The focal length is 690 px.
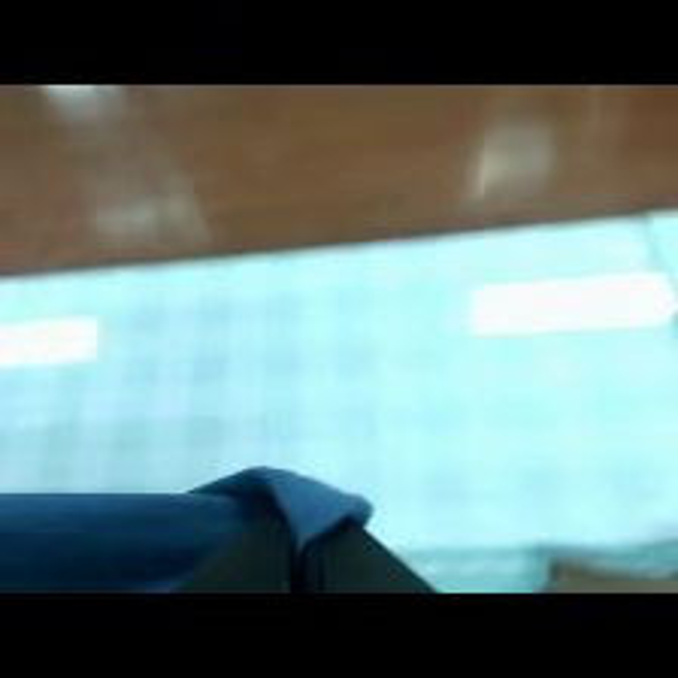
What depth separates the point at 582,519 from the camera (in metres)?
0.599

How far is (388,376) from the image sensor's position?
2.293ft

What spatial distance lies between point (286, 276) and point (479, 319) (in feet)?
0.717

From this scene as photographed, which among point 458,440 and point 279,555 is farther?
point 458,440

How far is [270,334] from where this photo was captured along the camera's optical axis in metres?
0.749

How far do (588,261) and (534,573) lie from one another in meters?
0.339

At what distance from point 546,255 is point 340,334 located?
23.6cm

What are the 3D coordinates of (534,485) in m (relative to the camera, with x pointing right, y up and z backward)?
(0.213, -0.097, -0.618)

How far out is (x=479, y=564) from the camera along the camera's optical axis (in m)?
0.591

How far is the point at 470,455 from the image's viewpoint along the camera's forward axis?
0.642 m

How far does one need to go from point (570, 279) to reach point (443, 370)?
0.170 m

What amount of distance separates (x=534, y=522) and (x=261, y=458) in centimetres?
25.5

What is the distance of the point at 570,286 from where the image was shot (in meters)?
0.718

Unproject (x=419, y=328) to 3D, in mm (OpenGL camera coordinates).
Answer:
(130, 50, -722)

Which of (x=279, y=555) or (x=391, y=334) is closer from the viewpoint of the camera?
(x=279, y=555)

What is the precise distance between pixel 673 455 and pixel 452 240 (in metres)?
0.314

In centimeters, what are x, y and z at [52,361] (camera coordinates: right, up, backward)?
(-27.1, 1.7, -77.8)

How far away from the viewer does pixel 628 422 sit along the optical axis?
2.087 feet

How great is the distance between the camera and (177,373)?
743mm

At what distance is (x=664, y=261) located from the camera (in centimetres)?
71.4

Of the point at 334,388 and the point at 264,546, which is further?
the point at 334,388
